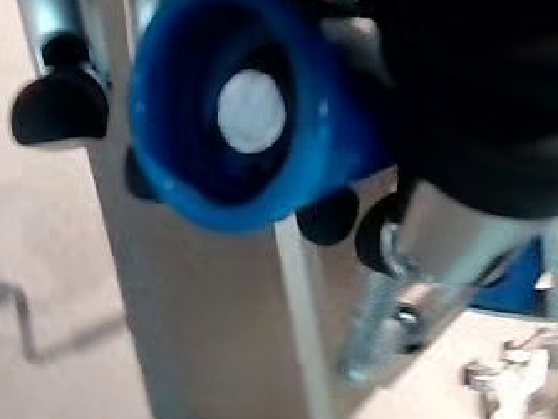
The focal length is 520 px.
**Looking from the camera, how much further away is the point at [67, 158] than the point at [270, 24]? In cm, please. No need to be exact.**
~44 cm

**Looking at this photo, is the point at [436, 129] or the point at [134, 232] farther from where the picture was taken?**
The point at [134, 232]

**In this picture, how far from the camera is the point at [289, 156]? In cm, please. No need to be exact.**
~9 cm

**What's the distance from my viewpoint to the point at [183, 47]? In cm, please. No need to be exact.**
~10 cm

